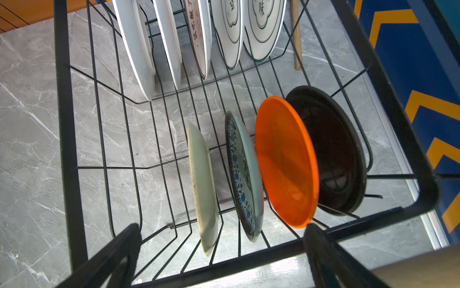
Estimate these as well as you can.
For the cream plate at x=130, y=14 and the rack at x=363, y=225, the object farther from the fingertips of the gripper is the cream plate.
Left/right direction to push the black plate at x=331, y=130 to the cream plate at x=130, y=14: left.
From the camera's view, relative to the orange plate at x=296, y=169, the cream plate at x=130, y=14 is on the left.
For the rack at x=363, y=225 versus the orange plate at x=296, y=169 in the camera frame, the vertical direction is down.
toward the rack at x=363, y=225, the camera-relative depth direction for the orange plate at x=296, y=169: closer
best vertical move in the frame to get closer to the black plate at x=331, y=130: up
